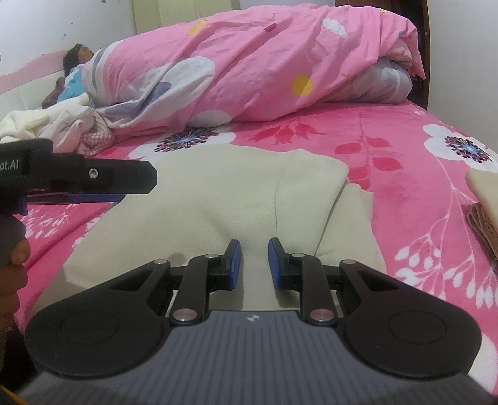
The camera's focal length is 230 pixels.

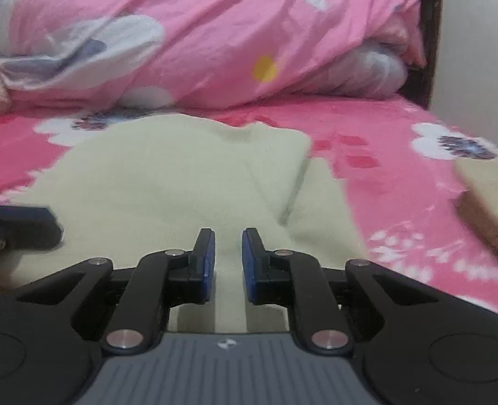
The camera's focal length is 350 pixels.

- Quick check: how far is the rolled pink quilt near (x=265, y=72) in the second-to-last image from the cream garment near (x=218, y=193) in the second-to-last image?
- 14.2 inches
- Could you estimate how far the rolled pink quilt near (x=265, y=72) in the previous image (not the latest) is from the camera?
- 16.9 inches
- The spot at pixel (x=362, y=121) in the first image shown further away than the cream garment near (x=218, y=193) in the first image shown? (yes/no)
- yes
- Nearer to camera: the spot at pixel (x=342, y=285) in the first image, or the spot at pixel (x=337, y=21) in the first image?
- the spot at pixel (x=342, y=285) in the first image
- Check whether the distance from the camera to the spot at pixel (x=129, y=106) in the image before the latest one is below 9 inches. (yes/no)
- no
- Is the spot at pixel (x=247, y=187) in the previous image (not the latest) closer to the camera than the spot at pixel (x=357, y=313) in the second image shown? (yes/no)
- no
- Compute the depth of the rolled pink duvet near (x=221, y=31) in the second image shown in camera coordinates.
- 21.3 inches
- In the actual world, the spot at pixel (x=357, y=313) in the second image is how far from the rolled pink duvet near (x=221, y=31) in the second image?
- 22.2 inches
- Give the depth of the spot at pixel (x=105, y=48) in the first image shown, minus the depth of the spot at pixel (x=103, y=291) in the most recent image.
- 14.8 inches
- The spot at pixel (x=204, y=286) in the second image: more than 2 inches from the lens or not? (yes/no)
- yes
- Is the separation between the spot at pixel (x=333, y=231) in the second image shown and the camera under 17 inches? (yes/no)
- yes
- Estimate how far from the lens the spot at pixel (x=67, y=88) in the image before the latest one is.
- 32.8 inches
